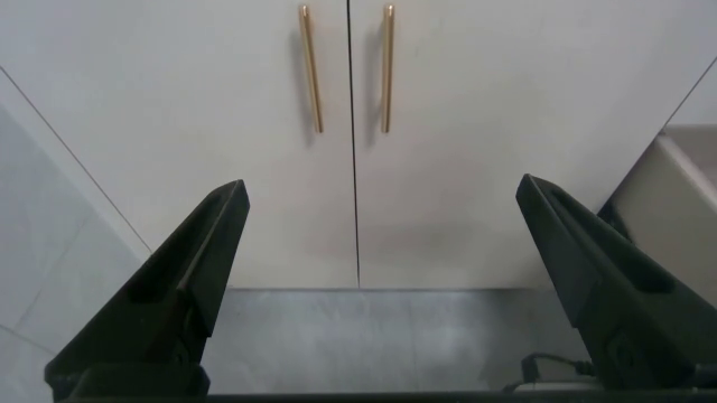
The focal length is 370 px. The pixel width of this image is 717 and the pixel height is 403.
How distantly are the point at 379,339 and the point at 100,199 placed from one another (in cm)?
57.9

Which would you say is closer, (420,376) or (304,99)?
(304,99)

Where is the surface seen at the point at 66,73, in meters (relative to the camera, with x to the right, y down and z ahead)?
(-0.307, -0.138, 0.381)

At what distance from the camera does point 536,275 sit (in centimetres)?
72.9

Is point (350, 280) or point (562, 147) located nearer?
point (562, 147)

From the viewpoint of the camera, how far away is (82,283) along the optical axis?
52.0 cm

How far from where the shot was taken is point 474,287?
2.563 ft

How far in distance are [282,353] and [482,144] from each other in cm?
58.8

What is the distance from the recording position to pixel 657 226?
0.524 m

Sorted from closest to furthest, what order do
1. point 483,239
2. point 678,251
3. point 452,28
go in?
1. point 452,28
2. point 678,251
3. point 483,239

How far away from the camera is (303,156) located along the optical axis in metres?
0.489

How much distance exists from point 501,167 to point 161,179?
1.548ft

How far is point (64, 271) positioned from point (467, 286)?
69.4cm

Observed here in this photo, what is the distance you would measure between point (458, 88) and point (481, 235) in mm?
294

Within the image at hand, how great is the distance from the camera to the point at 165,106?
0.421 meters

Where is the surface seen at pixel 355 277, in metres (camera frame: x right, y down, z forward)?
(-0.009, 0.144, 0.739)

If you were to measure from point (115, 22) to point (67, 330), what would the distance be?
1.364 ft

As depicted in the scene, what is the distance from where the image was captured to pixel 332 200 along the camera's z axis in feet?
1.827

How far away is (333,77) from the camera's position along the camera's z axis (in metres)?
0.410

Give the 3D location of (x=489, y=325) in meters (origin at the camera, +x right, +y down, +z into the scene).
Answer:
(0.284, 0.265, 0.810)

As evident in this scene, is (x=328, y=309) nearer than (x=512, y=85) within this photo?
No

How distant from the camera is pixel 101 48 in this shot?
364 millimetres

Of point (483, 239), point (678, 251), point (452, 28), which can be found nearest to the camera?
point (452, 28)
